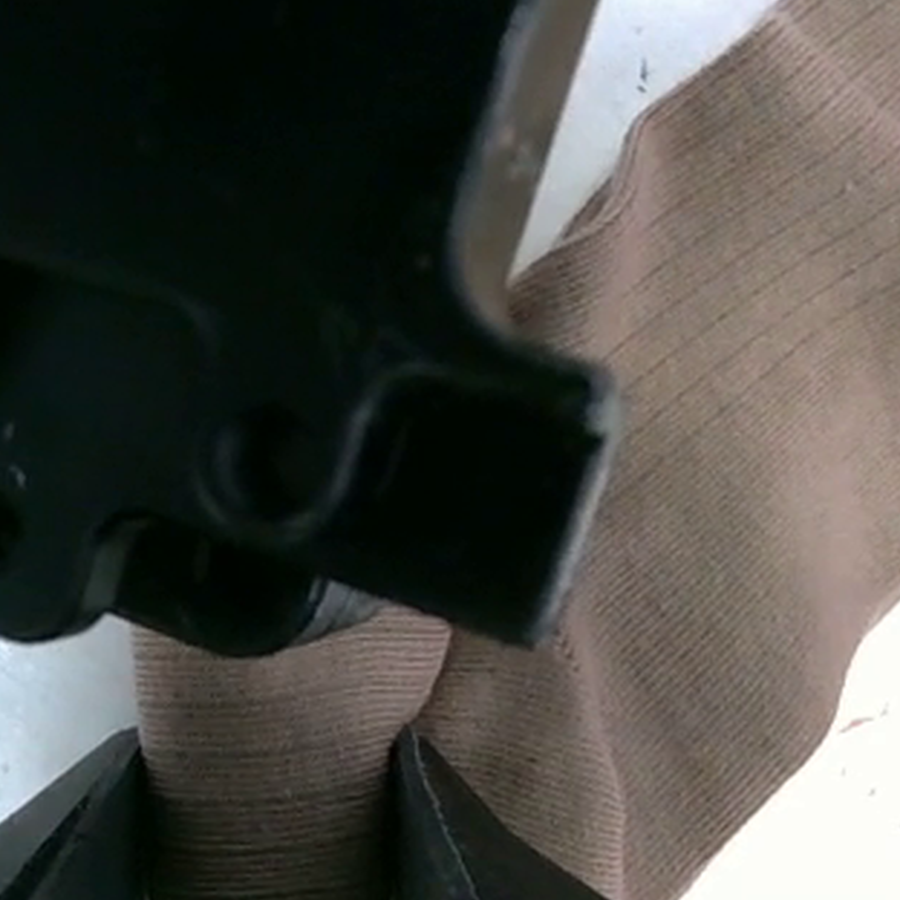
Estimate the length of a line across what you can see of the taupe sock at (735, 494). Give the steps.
Actual size ≈ 6.9 cm
Edges: (525, 281), (868, 628)
Size in the image = √((868 − 525)² + (628 − 281)²) = 488 px
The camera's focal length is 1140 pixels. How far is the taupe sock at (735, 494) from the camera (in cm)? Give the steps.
Depth = focal length × actual size / size in the image = 1140 × 6.9 / 488 = 16.1 cm
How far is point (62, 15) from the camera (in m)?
0.038
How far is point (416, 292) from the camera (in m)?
0.036
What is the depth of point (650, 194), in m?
0.155
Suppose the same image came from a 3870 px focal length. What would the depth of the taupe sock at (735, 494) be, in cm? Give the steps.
Depth = focal length × actual size / size in the image = 3870 × 6.9 / 488 = 54.7 cm
